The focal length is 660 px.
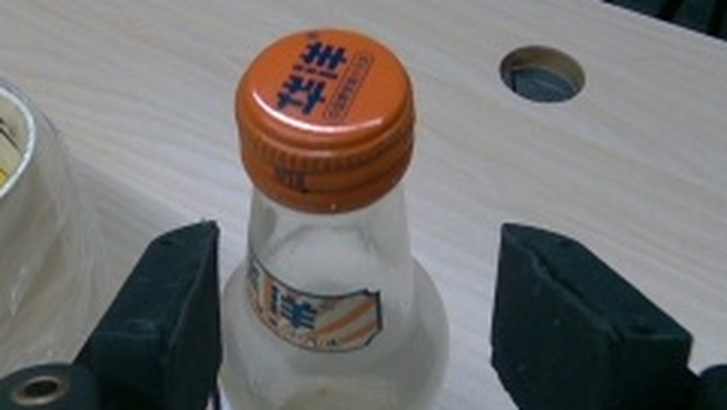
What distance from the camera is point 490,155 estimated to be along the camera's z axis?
1.198 feet

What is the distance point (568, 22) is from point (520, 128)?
101 mm

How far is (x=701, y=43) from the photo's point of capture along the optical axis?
0.42 m

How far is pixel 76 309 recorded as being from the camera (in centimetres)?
20.3

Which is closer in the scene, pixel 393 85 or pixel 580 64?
pixel 393 85

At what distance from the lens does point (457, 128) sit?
377 mm

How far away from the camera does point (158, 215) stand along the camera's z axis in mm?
336

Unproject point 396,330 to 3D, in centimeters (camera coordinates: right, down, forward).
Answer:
(0.7, 2.8, 14.6)

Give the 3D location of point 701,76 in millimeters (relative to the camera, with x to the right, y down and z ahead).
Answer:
(196, -75, 407)

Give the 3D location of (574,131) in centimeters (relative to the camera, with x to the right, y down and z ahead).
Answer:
(11.6, -4.1, 37.8)

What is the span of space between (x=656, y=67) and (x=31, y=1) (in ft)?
1.34

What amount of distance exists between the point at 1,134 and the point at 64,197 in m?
0.04

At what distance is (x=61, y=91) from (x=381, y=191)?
1.161ft

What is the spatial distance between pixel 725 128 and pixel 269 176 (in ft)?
1.20

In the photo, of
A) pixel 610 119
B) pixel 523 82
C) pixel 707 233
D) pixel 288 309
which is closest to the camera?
pixel 288 309

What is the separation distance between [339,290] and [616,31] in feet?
1.23

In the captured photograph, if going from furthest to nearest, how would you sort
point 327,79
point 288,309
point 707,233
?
point 707,233 > point 288,309 > point 327,79

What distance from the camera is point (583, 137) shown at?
0.38m

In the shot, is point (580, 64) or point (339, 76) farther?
point (580, 64)

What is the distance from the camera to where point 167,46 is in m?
0.41

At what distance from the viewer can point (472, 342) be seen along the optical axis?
0.983ft

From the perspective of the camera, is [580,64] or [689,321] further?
[580,64]

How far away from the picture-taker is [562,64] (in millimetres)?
418
